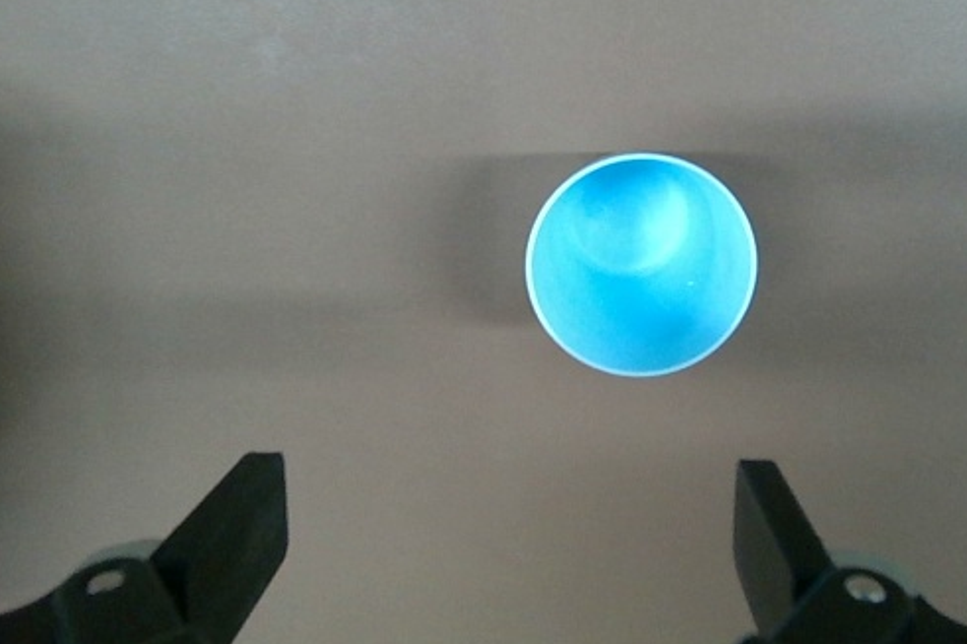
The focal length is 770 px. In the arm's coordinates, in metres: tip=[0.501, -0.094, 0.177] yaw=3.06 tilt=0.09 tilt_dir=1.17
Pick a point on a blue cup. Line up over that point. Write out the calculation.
Blue cup: pixel (643, 257)
Where the gripper would land: (548, 280)
Offset right in the picture ≈ 0.042 m
Offset up in the picture ≈ 0.010 m
Picture right, in the arm's axes = (cos(yaw), sin(yaw)) = (cos(3.06), sin(3.06)) = (-0.997, 0.082)
Picture up, in the arm's axes = (-sin(yaw), cos(yaw)) = (-0.082, -0.997)
Move = offset right × picture right + offset up × picture up = 0.042 × (-0.997, 0.082) + 0.010 × (-0.082, -0.997) = (-0.043, -0.007) m
Goal = tip + move = (0.501, -0.094) + (-0.043, -0.007) = (0.458, -0.101) m
Length of the move = √((-0.043)² + (-0.007)²) = 0.044 m
Lined up already (within 0.02 m)? 0.044 ≥ 0.02, so no
